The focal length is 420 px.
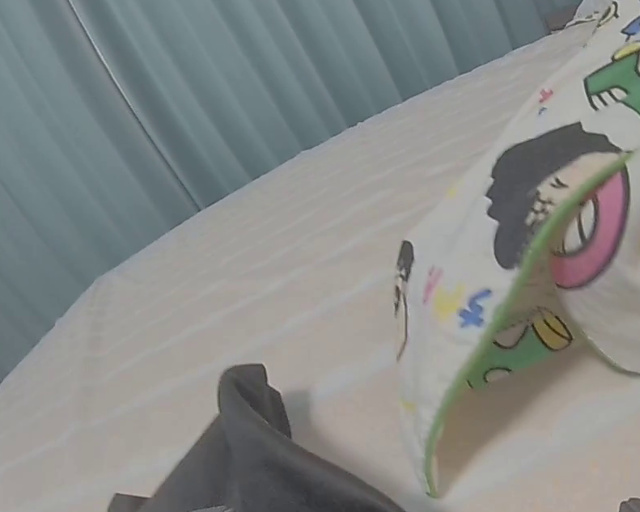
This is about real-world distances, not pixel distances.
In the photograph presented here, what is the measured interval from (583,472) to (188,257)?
62.7cm

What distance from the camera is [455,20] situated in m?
1.234

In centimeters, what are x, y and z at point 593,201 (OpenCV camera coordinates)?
(6.1, -1.4, 8.2)

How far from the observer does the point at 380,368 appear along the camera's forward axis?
0.181m

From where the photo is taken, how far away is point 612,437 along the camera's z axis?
93 millimetres

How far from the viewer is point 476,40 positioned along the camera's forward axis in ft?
4.113

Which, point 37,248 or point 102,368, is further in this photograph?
point 37,248

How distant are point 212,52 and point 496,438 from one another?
4.839 ft

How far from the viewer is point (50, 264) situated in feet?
5.793

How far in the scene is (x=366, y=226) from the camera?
1.119 feet

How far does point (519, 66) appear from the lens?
0.644m

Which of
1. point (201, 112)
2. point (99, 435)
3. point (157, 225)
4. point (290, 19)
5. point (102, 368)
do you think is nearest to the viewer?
point (99, 435)

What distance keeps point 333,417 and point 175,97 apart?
1465 mm

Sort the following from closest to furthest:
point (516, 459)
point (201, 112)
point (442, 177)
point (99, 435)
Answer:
point (516, 459), point (99, 435), point (442, 177), point (201, 112)

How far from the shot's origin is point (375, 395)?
0.168 m

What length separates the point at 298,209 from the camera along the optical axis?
0.520 metres

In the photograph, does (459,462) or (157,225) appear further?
(157,225)

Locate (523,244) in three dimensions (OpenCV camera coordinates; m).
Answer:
(0.048, -0.003, 0.093)

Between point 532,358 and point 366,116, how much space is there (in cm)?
135.3

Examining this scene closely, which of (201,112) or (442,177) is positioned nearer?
(442,177)

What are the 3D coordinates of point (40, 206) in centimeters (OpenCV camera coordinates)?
(-116.3, -22.1, 164.1)

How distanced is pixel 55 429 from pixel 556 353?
1.429ft

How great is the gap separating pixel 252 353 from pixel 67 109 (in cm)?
161.4
